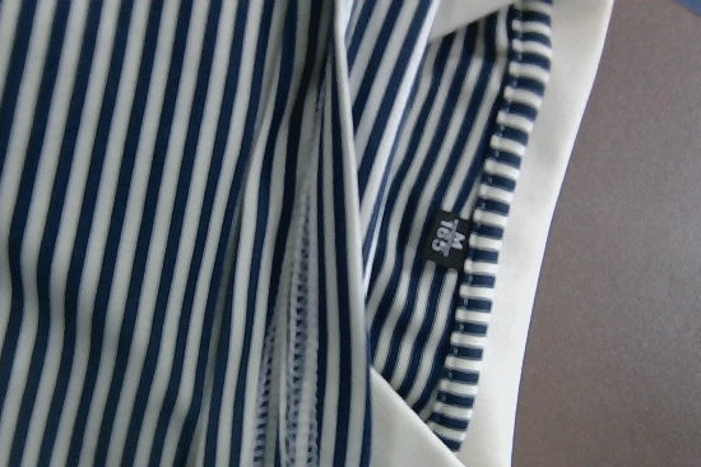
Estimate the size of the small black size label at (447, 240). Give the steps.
Physical size: about 1.4 cm
Endpoints: (441, 265), (455, 215)
Apparent size = sqrt((455 - 441)^2 + (265 - 215)^2) = 52 px
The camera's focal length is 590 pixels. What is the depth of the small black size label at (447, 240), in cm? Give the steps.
Depth = focal length * physical size / apparent size = 590 * 1.4 / 52 = 15.9 cm
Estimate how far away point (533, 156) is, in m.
0.161
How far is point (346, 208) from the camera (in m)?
0.135
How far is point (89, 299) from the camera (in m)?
0.131
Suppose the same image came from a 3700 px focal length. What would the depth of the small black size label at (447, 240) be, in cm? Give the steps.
Depth = focal length * physical size / apparent size = 3700 * 1.4 / 52 = 99.6 cm
